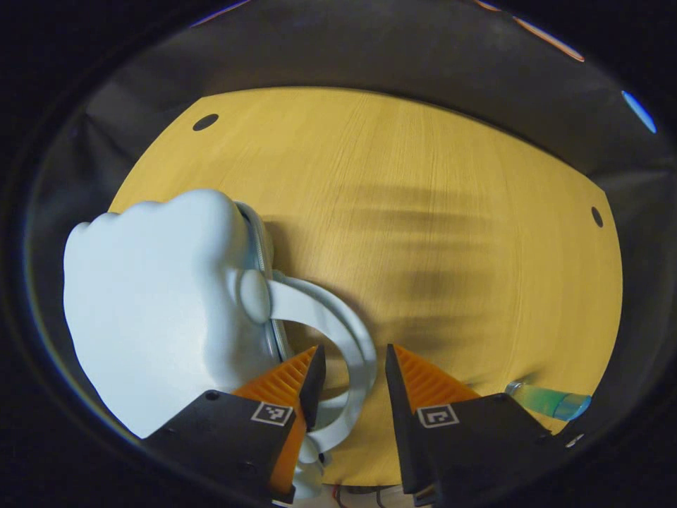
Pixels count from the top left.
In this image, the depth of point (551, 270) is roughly 18.6 centimeters.
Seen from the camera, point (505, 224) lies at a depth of 20.4 centimeters.
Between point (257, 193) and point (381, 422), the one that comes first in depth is point (381, 422).
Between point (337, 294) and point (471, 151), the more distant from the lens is point (471, 151).
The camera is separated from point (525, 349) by 16.2 centimeters.
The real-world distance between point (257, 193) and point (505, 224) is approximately 27.7 centimeters.
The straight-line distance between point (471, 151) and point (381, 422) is 37.7 centimeters.
